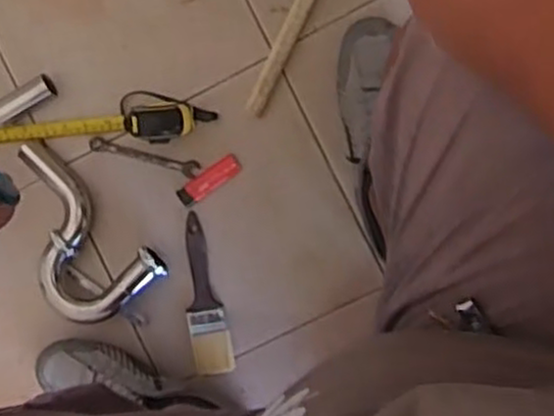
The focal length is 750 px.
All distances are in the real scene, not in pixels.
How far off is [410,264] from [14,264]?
597 mm

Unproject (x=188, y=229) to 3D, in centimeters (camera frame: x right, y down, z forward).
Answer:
(-10.6, 2.5, 89.9)

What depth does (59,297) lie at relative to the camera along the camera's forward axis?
88.5cm

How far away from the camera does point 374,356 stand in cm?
45.1

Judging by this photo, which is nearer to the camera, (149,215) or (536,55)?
(536,55)

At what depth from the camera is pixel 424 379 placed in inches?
17.27

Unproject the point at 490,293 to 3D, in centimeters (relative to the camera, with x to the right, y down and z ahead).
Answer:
(13.1, 5.2, 46.1)

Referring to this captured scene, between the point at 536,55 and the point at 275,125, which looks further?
the point at 275,125

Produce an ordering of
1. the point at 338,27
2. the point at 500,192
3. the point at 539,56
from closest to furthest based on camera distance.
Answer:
the point at 539,56 < the point at 500,192 < the point at 338,27

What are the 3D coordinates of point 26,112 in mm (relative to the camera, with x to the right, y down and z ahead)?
(-310, -118, 917)

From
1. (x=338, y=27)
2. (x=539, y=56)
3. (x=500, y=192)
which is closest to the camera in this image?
(x=539, y=56)

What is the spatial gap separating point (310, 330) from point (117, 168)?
307 mm

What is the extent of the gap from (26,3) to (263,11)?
0.291 m

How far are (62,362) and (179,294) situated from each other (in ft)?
0.525

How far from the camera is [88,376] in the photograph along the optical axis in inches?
34.31

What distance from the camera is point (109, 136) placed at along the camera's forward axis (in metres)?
0.907

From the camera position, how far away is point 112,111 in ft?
2.965

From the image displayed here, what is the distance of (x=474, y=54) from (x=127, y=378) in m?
0.625

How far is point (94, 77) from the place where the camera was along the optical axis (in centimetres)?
90.4

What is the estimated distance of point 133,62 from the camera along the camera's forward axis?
900 millimetres

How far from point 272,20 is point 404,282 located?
474mm

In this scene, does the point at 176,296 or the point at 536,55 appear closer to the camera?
the point at 536,55

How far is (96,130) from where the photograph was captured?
90.6 centimetres
